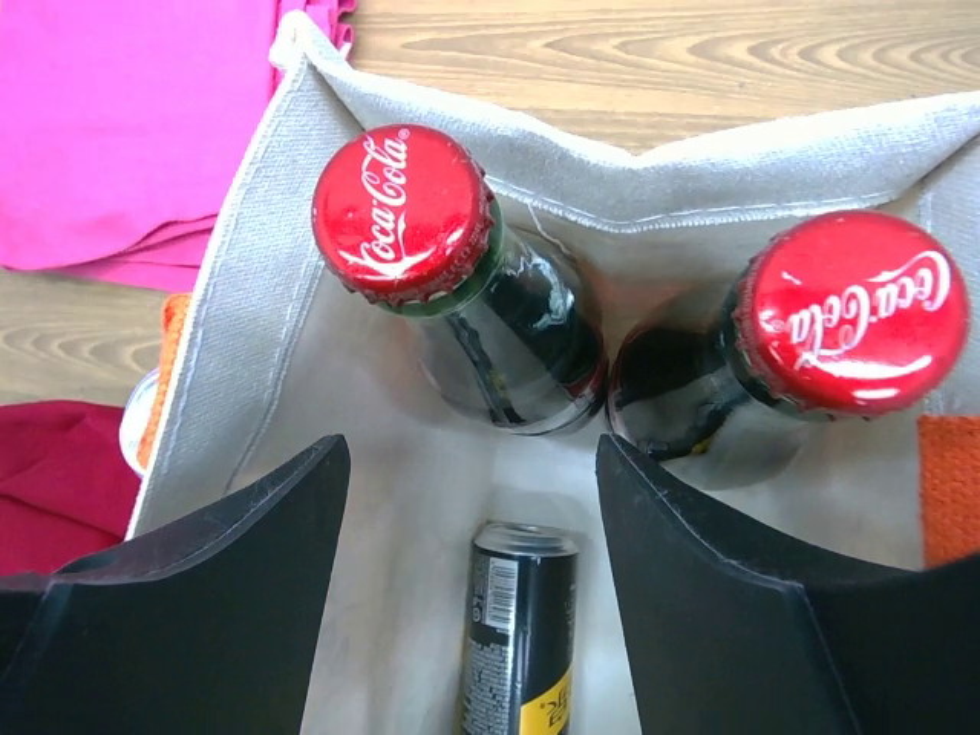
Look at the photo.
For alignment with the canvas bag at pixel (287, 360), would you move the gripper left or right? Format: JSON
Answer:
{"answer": "left"}
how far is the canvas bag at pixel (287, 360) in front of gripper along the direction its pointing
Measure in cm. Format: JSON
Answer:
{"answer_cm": 1.7}
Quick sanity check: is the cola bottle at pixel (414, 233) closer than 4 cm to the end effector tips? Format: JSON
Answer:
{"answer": false}
